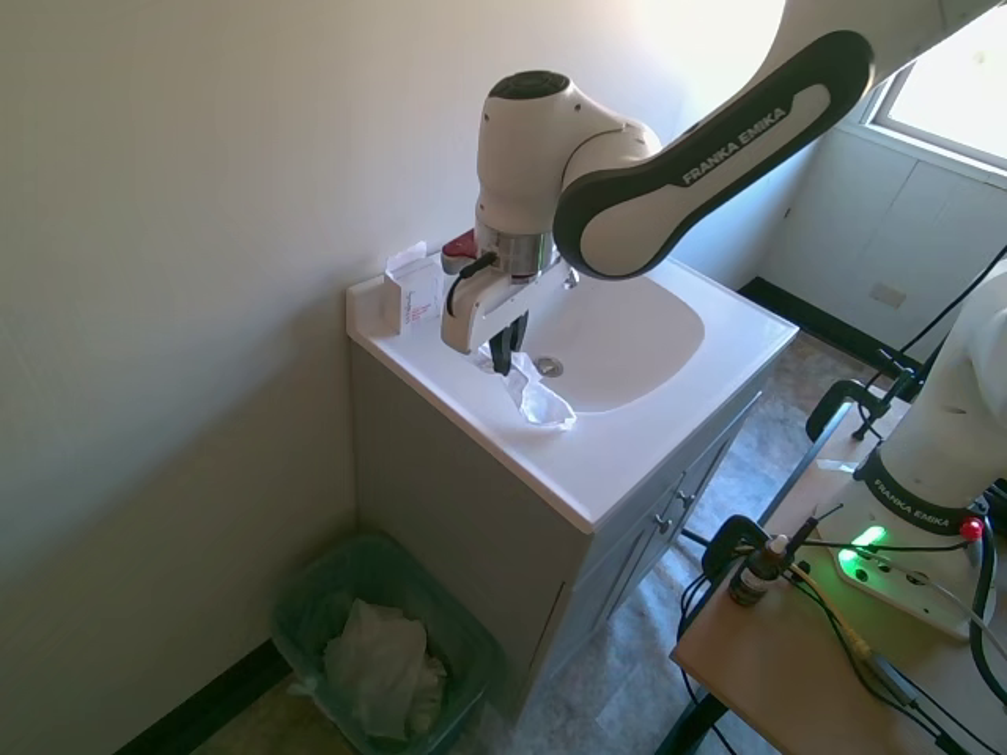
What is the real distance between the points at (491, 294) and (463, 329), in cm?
4.6
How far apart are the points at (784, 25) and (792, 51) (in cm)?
3.1
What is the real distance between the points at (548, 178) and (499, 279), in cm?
11.6
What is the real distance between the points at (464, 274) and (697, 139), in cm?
24.7
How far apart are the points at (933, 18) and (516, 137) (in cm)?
31.2
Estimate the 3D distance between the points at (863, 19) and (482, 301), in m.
0.378
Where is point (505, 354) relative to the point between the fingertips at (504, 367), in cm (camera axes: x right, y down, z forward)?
0.2, -1.5, -4.0
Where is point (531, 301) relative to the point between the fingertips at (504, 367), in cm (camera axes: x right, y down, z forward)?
3.1, -7.5, -7.4
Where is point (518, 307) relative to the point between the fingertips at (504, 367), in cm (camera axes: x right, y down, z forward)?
1.6, -6.6, -9.1
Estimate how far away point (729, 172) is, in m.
0.475
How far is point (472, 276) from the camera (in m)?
0.626
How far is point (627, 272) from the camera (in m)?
0.526
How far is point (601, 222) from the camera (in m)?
0.497
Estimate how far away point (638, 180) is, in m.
0.484
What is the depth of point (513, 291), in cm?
68.0
